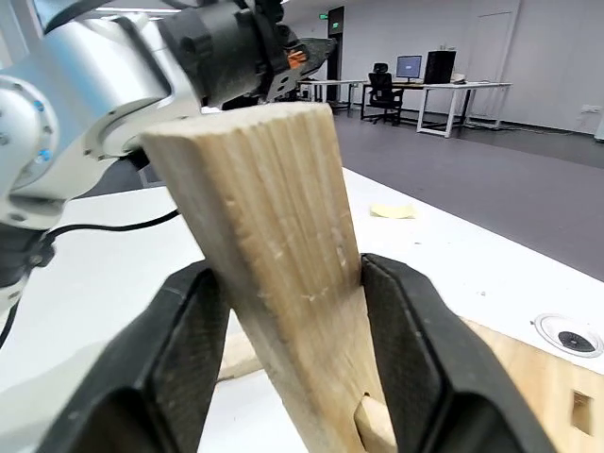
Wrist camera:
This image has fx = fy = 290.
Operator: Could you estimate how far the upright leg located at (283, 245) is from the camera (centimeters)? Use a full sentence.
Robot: From the lens, the upright leg located at (283, 245) is about 7.0cm away.
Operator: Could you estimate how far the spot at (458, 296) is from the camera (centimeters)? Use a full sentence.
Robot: From the lens, the spot at (458, 296) is about 34.2cm away.
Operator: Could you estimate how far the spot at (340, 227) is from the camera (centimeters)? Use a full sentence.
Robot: From the lens, the spot at (340, 227) is about 8.4cm away.
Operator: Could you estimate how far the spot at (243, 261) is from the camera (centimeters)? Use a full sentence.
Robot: From the lens, the spot at (243, 261) is about 6.6cm away.
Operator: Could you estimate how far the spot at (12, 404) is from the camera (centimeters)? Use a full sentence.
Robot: From the lens, the spot at (12, 404) is about 23.7cm away.
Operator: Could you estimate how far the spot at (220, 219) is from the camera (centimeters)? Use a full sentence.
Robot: From the lens, the spot at (220, 219) is about 6.4cm away.
